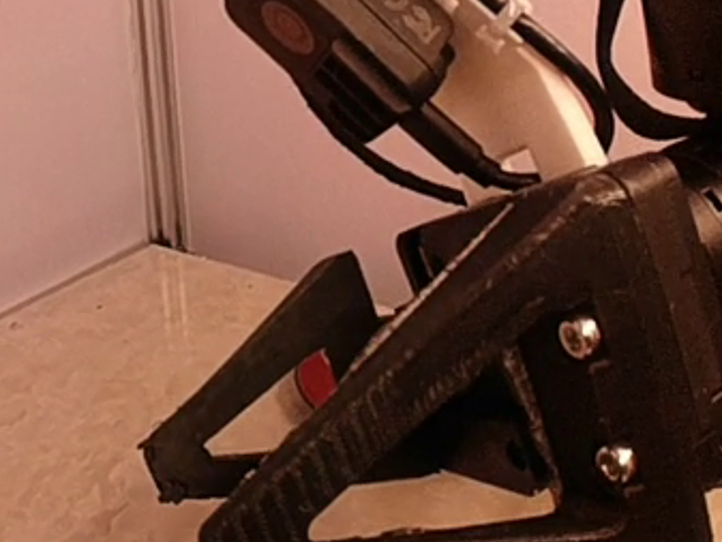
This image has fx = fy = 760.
Prompt: For the spot at (228, 63) and the spot at (26, 326), how much farther from the camera is the first? Tell me briefly.
Response: Something like 13.1 cm.

Prompt: For the spot at (148, 176) and the spot at (418, 52), how much farther from the camera is the first? Tell me briefly.
Response: Something like 63.4 cm.

Prompt: For the spot at (16, 258) and the spot at (630, 69), how much farther from the camera is the first? Tell me briefly.
Response: Something like 11.0 cm.

Prompt: i need the depth for the spot at (680, 31)
Tell me briefly.
Response: Around 17.6 cm.

Prompt: From the spot at (418, 52), how far is the spot at (228, 63)? Tell me briefly.
Response: About 60.6 cm.

Prompt: how far away is the spot at (680, 31) from the spot at (630, 69)
Tell me briefly.
Response: Approximately 39.1 cm.

